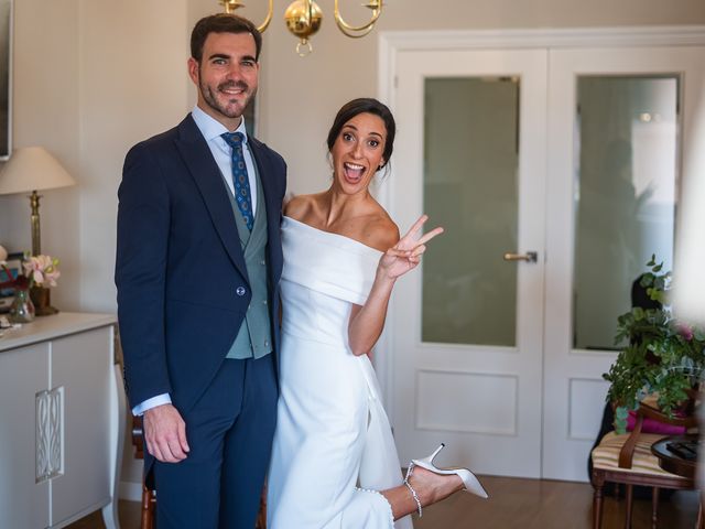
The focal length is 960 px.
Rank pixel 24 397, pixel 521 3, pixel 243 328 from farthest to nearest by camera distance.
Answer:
pixel 521 3 > pixel 24 397 > pixel 243 328

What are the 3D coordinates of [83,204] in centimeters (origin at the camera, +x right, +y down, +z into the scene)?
(-119, -27, 427)

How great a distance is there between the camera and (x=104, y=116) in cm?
420

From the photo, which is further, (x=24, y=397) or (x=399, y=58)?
(x=399, y=58)

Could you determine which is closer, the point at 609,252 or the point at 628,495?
the point at 628,495

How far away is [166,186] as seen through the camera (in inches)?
85.9

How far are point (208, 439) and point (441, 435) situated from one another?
3062 millimetres

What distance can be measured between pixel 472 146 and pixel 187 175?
10.2 feet

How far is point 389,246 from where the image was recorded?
8.86ft

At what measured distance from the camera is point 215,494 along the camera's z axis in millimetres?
2301

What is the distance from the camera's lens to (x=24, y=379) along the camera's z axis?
3.18 m

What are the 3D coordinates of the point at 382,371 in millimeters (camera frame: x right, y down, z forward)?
(164, 580, 5199)

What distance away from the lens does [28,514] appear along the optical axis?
323cm

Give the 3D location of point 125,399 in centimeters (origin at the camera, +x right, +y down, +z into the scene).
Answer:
(-89, 53, 377)

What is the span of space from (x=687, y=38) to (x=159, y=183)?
3.51 meters

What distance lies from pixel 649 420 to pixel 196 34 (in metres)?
2.87

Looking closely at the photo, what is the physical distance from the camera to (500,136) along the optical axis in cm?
508

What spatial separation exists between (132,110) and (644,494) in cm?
298

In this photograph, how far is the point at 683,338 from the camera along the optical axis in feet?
10.6

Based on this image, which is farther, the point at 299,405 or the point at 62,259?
the point at 62,259

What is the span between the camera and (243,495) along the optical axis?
239 centimetres

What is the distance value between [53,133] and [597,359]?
113 inches

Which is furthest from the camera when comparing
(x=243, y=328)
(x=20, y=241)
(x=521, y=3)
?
(x=521, y=3)
